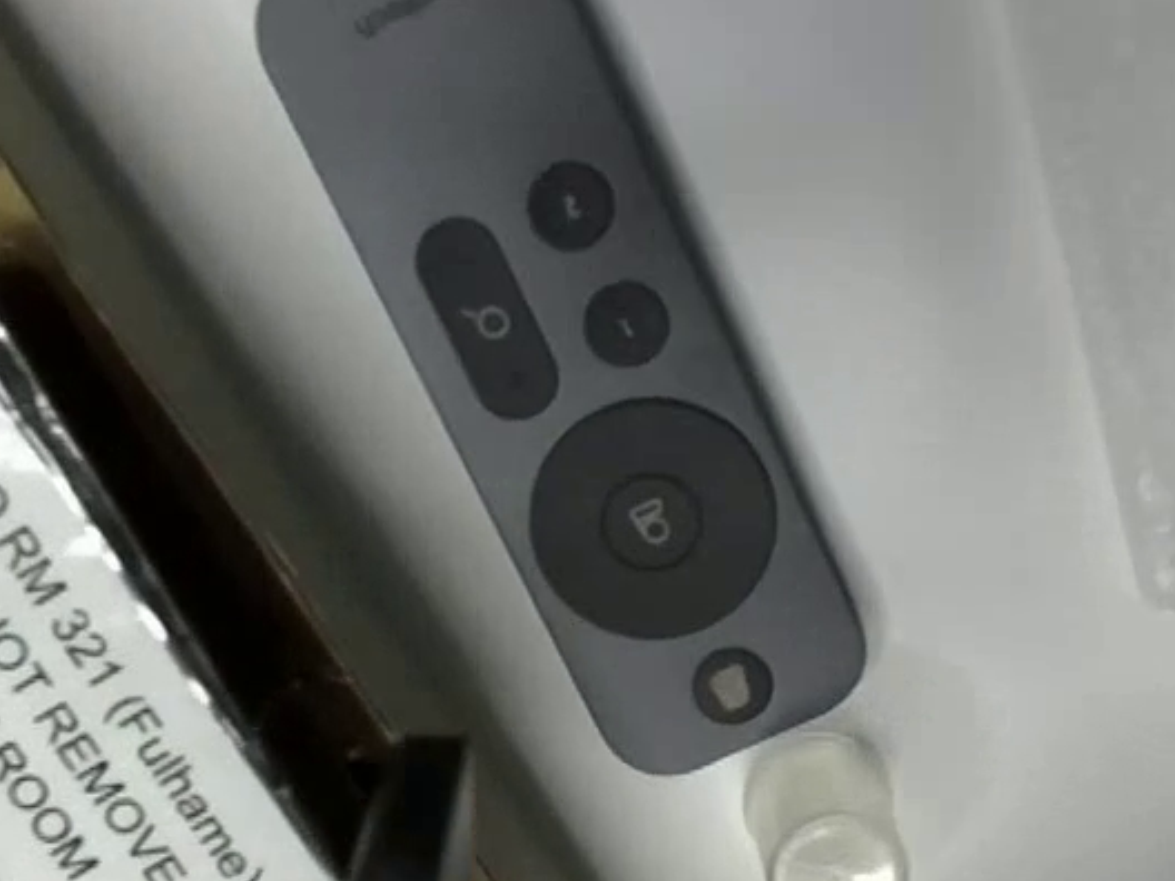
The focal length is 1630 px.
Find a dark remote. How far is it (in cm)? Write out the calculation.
Location: (439, 65)
Edges: (431, 396), (703, 261)
Apparent size = √((703 - 431)² + (396 - 261)²) = 304 px
Physical size ≈ 4.7 cm
Depth = focal length · physical size / apparent size = 1630 · 4.7 / 304 = 25.2 cm
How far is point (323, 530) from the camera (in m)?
0.259
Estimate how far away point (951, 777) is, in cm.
27.4
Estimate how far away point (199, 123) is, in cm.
24.8
